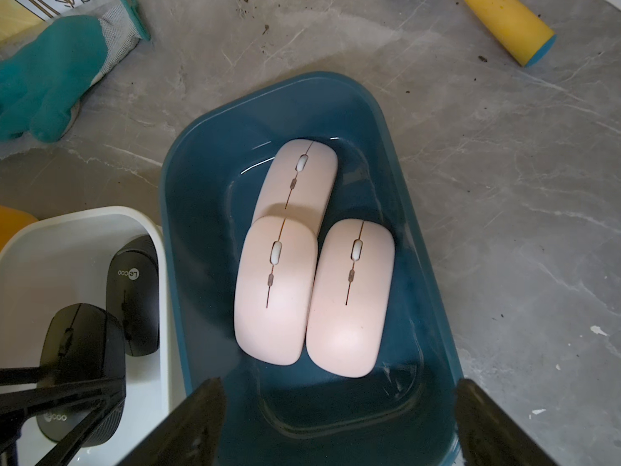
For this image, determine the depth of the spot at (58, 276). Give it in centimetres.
Approximately 27.2 centimetres.
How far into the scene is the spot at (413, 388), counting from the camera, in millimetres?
It's 203 millimetres away.
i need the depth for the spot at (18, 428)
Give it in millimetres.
I'd estimate 144 millimetres.
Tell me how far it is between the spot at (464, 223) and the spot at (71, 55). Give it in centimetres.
41.9 centimetres
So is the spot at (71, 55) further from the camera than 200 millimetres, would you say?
Yes
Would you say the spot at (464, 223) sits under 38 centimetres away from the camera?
Yes
